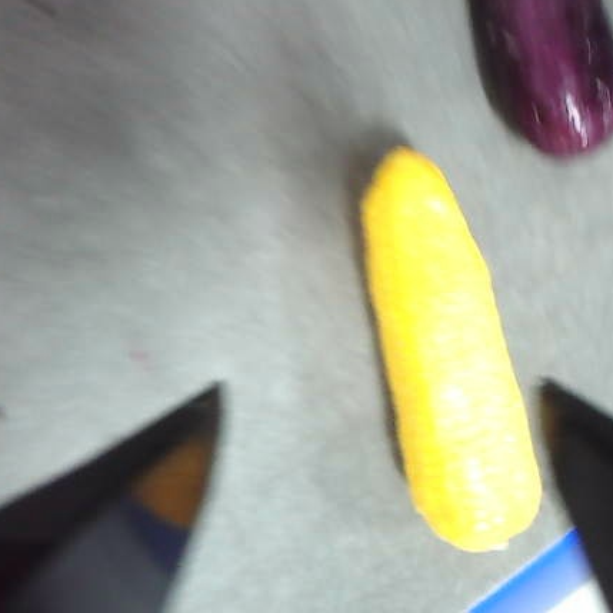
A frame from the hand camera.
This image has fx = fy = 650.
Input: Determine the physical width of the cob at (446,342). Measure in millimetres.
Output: Just about 41 millimetres.
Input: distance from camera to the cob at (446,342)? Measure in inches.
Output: I'd say 8.1 inches.
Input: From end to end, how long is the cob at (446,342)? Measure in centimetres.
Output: Probably 13.5 centimetres.
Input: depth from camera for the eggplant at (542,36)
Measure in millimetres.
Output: Estimated at 221 millimetres.
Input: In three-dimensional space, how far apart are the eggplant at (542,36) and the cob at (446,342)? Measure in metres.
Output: I get 0.109 metres.
